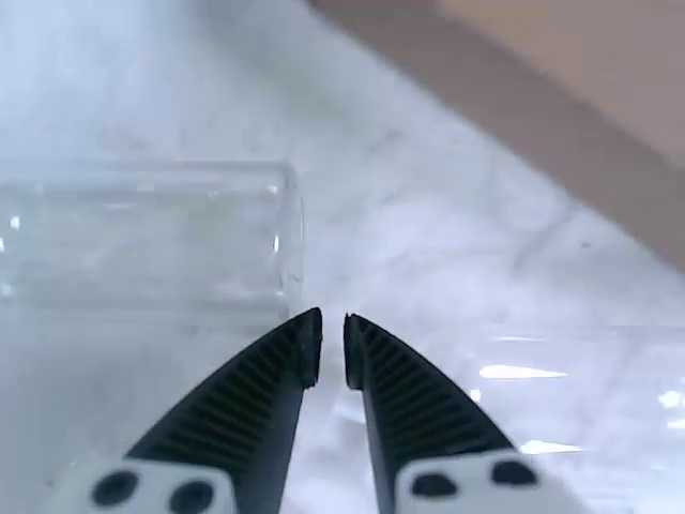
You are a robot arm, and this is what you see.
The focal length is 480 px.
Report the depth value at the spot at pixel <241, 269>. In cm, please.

14.7 centimeters

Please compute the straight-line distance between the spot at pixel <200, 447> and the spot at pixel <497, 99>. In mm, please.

121 millimeters

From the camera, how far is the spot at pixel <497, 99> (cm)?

14.3 centimeters

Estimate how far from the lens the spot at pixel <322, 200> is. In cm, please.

14.6 centimeters

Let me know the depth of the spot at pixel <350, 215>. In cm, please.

14.6 centimeters

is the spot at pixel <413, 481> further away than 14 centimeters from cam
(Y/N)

N

